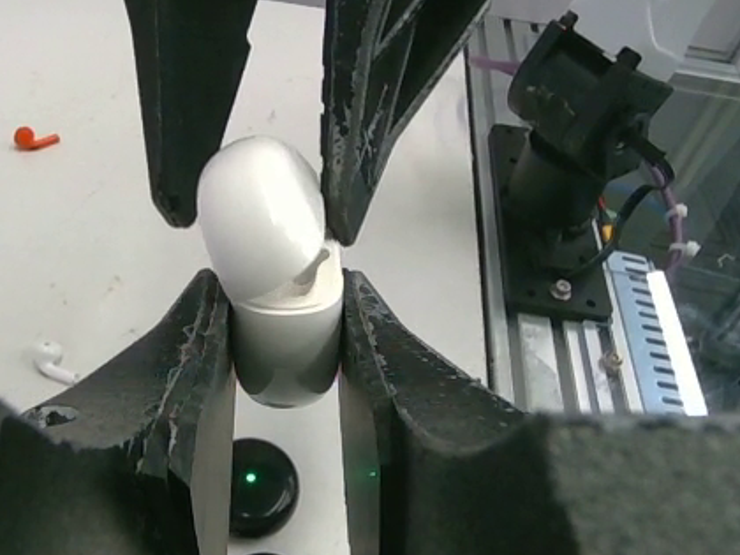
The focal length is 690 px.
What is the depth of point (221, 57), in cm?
16.5
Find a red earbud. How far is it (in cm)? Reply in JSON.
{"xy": [34, 143], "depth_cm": 51.9}
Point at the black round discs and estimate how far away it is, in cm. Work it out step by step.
Pixel: (263, 485)
Opposite edges: (262, 536), (267, 441)
Apparent size = sqrt((267 - 262)^2 + (536 - 441)^2) = 95 px
Physical size ≈ 4.4 cm
Distance from the camera = focal length * physical size / apparent size = 690 * 4.4 / 95 = 32.0 cm
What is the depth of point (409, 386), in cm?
8.5
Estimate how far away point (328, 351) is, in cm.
12.4
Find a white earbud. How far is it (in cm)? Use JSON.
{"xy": [51, 362], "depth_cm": 39.1}
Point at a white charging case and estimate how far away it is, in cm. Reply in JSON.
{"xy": [286, 365], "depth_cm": 12.1}
